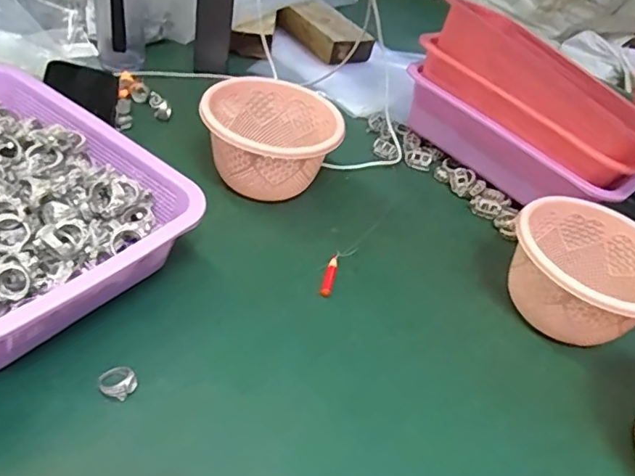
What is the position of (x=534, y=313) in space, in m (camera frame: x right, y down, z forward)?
(0.204, 0.072, 0.502)

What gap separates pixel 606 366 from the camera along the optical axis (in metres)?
0.50

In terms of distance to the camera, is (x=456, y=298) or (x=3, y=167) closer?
(x=3, y=167)

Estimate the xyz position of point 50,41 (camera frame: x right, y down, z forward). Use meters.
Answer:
(-0.383, -0.281, 0.748)

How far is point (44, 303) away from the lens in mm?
324

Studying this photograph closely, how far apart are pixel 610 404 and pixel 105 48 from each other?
73.7 cm

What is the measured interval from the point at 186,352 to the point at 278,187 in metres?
0.22

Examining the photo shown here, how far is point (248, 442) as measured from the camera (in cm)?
38.2

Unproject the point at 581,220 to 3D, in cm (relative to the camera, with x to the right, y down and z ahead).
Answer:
(27.6, -1.8, 55.9)

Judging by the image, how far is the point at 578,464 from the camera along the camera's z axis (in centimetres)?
41.8

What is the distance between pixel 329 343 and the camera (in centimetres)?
45.7

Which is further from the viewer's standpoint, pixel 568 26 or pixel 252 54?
pixel 568 26

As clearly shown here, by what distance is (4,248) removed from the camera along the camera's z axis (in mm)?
369

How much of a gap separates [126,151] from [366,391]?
0.29 m

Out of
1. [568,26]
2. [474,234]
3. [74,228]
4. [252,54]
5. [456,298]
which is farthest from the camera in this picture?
[568,26]

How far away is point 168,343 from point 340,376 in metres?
0.14

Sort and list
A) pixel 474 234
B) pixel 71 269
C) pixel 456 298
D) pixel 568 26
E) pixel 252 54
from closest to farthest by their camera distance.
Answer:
pixel 71 269 → pixel 456 298 → pixel 474 234 → pixel 252 54 → pixel 568 26

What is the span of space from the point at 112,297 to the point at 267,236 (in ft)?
0.55

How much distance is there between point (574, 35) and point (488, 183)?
139.4 cm

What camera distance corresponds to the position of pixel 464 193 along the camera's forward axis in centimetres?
66.4

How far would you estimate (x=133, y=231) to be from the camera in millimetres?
411

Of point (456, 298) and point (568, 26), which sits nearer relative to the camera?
point (456, 298)

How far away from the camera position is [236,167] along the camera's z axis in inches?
21.38
